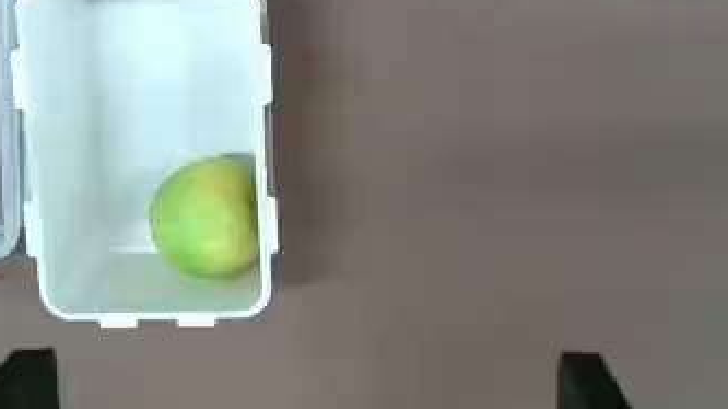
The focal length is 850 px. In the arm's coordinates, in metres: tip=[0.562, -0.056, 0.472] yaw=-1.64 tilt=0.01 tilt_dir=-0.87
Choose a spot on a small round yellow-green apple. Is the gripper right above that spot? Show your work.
Small round yellow-green apple: at (206, 200)
Going straight down, the gripper lands at: (351, 84)
Gap right in the image ~ -0.096 m
Gap up in the image ~ -0.071 m
Image right, in the arm's axes = (cos(yaw), sin(yaw)) = (cos(-1.64), sin(-1.64)) = (-0.069, -0.998)
Image up, in the arm's axes = (-sin(yaw), cos(yaw)) = (0.998, -0.069)
Move = gap right * image right + gap up * image up = -0.096 * (-0.069, -0.998) + (-0.071) * (0.998, -0.069) = (-0.064, 0.101) m
Target = tip + move = (0.562, -0.056) + (-0.064, 0.101) = (0.498, 0.045) m
Distance to move = sqrt((-0.064)**2 + 0.101**2) = 0.120 m
Lined up (within 0.02 m)? 0.120 >= 0.02, so no
